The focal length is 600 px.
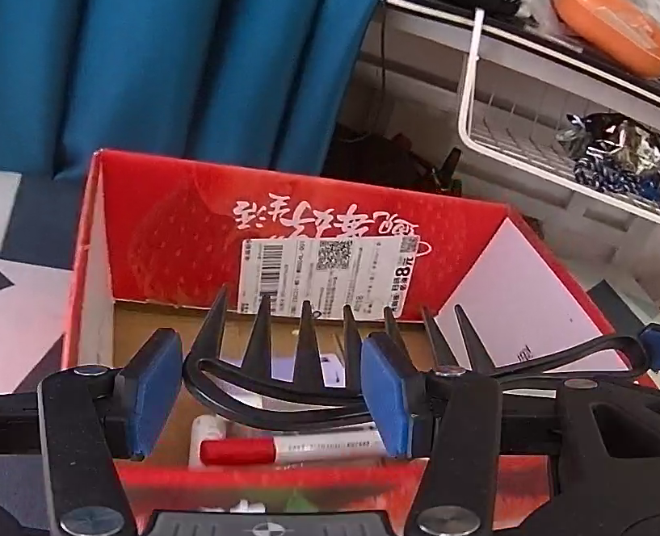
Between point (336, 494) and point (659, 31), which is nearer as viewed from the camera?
point (336, 494)

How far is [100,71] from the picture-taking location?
435 millimetres

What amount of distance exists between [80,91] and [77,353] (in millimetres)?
309

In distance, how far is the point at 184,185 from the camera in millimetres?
361

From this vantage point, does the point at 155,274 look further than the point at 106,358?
Yes

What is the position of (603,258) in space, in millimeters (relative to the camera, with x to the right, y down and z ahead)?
(559, -7, 1145)

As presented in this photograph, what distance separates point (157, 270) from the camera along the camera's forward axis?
0.39 meters

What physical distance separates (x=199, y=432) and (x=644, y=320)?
533 millimetres

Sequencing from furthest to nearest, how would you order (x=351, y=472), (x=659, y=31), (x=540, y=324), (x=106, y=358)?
(x=659, y=31)
(x=540, y=324)
(x=106, y=358)
(x=351, y=472)

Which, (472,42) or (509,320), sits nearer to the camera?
(509,320)

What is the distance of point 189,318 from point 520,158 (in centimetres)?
32.7

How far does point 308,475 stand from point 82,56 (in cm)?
37.4

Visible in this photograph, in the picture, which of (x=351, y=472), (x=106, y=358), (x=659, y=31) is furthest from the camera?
(x=659, y=31)

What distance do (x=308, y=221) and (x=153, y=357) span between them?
0.937ft

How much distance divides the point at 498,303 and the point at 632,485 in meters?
0.37

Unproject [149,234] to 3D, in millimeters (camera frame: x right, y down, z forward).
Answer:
(-114, -20, 374)

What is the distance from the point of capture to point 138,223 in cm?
36.7

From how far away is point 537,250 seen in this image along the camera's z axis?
41.2cm

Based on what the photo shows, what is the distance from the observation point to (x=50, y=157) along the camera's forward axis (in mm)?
488

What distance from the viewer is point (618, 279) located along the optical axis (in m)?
0.70

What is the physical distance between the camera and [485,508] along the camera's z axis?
0.07 metres

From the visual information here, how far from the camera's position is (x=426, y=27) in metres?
0.49

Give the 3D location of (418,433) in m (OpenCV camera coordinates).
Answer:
(0.016, 0.029, 0.104)
